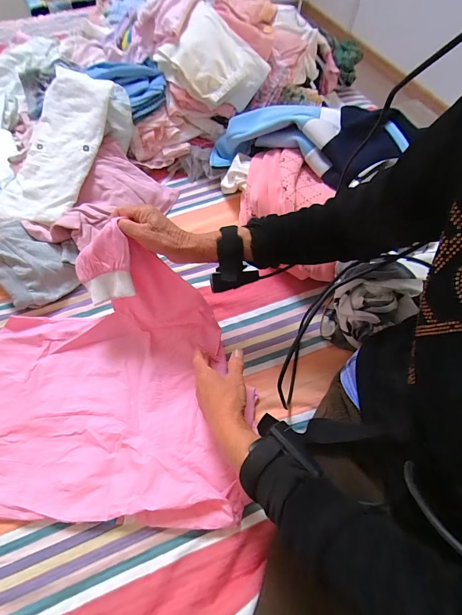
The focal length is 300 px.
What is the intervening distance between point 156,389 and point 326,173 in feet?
1.524

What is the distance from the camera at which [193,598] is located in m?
0.369

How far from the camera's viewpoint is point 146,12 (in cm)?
61.9

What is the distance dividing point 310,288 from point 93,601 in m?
0.545

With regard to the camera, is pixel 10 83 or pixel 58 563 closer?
pixel 58 563

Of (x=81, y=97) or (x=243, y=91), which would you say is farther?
(x=243, y=91)

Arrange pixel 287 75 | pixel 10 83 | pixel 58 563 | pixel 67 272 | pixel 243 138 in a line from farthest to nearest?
pixel 10 83
pixel 287 75
pixel 243 138
pixel 67 272
pixel 58 563

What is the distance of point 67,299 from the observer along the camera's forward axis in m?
0.551

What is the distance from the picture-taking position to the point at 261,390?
498 millimetres

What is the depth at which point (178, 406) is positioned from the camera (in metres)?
0.474

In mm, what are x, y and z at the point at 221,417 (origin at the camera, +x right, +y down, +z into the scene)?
(-12, 124, 348)

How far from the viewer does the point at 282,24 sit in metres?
0.697

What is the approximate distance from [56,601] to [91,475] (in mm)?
133

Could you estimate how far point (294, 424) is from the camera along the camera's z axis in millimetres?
473

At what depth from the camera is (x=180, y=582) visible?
376 millimetres

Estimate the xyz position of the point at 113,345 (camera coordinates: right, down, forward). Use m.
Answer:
(-0.201, 0.064, 0.505)

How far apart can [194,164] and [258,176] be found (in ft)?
0.653

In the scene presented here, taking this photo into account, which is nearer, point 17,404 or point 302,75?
point 17,404

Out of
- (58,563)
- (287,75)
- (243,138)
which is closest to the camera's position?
(58,563)

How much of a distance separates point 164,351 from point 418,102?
1996 millimetres

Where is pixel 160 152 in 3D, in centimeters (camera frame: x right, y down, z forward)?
(-16.5, -35.9, 67.9)

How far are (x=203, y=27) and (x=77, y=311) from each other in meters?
0.635

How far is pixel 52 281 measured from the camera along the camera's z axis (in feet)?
1.724
